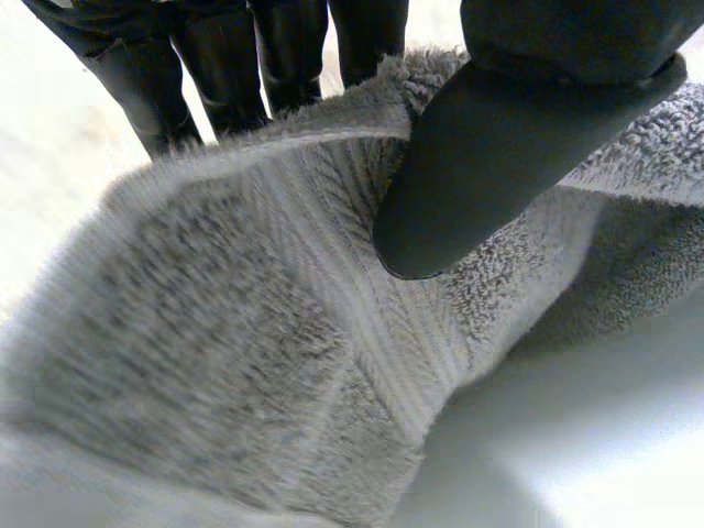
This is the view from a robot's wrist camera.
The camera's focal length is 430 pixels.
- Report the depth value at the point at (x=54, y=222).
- 51.0 centimetres
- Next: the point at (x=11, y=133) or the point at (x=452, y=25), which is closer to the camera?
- The point at (x=11, y=133)
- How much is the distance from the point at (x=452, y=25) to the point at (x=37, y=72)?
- 53.6 centimetres
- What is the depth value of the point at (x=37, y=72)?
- 49.5 centimetres
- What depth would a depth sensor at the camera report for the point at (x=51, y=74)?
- 49.9 centimetres
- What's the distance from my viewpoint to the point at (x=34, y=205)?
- 50.3 centimetres
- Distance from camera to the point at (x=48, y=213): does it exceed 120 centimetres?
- No
